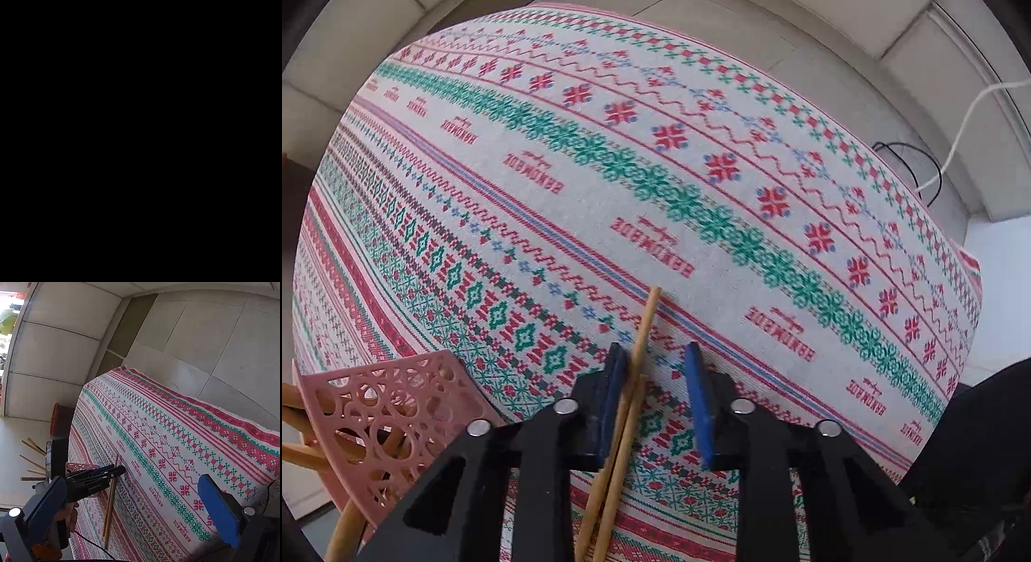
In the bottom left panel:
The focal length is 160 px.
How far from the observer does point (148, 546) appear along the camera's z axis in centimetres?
22.5

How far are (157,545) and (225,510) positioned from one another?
0.21 metres

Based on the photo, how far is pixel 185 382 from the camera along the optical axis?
569 mm

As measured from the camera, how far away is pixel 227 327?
430 millimetres

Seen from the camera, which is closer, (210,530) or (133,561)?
(210,530)

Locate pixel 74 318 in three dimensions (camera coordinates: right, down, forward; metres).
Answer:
(-0.467, -0.771, 0.961)

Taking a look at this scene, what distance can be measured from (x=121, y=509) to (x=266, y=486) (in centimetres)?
28.1

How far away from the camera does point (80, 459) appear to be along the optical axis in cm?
57.0

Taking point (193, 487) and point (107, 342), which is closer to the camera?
point (193, 487)

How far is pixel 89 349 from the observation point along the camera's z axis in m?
1.16

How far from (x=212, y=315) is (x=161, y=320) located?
320 millimetres

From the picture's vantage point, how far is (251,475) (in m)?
0.14

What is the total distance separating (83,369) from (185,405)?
1188 millimetres

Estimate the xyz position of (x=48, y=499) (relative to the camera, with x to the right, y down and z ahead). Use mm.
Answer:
(-54, 45, 77)

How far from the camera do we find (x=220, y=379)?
1.490 feet

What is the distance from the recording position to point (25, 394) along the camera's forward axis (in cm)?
108.5

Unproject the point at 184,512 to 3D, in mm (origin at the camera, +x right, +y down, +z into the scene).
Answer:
(62, 123, 193)

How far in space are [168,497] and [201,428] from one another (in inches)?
4.38

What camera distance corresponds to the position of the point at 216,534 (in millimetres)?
152

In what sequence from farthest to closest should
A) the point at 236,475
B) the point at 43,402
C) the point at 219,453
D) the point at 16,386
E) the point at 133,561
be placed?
the point at 43,402 > the point at 16,386 > the point at 133,561 > the point at 219,453 > the point at 236,475

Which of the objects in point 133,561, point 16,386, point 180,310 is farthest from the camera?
point 16,386

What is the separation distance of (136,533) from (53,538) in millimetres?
158

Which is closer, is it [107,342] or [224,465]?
[224,465]
